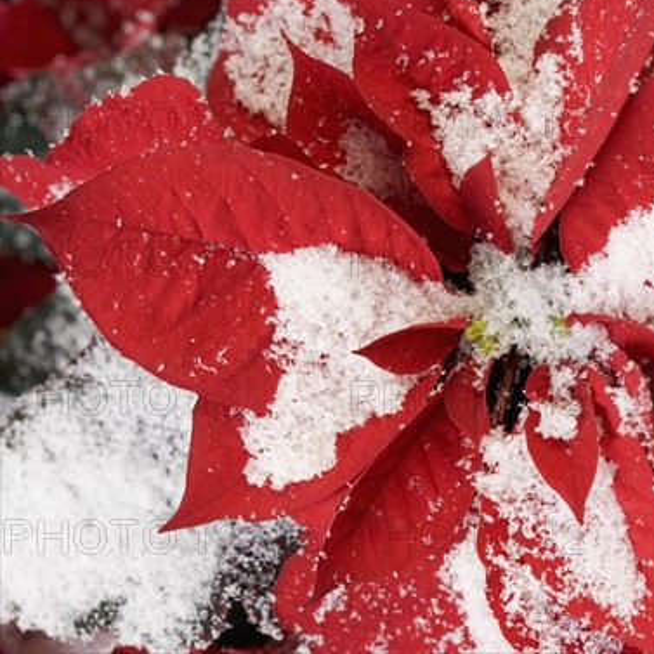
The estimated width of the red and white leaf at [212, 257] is 46mm.
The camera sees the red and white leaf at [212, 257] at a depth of 321mm.
